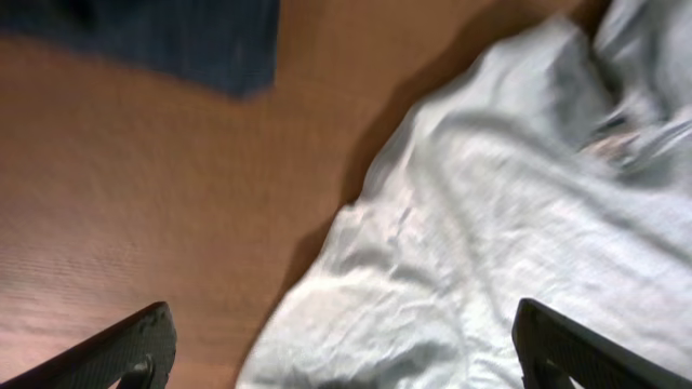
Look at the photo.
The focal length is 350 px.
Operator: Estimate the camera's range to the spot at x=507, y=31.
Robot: 19.3 cm
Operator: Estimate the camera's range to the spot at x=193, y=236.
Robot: 19.8 cm
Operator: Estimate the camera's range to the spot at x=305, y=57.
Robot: 18.1 cm
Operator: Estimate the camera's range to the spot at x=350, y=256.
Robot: 20.9 cm
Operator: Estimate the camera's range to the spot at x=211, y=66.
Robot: 14.2 cm
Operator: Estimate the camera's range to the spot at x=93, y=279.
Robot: 19.6 cm
